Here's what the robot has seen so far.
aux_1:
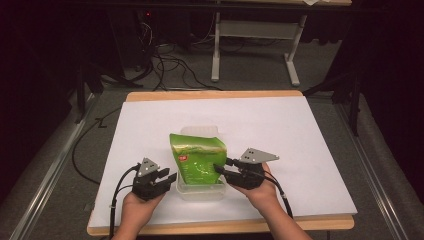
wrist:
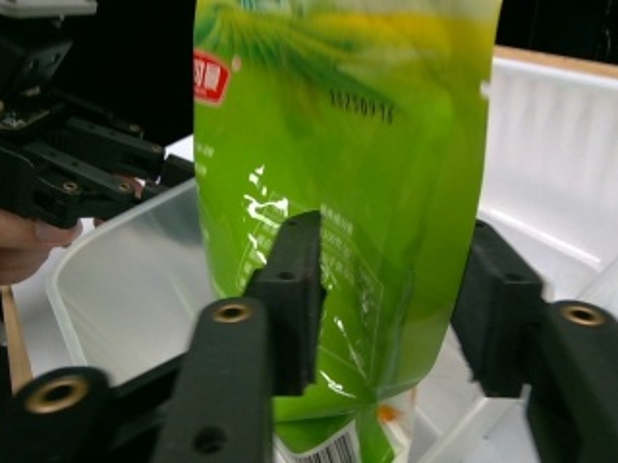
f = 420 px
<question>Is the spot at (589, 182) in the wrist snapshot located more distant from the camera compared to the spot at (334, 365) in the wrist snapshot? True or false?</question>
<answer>True.</answer>
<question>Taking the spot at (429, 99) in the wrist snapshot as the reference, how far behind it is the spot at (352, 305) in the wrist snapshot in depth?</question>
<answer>About 2.3 cm.</answer>
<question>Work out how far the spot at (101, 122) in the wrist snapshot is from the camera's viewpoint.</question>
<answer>About 23.8 cm.</answer>
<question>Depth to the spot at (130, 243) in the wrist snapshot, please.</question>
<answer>About 18.3 cm.</answer>
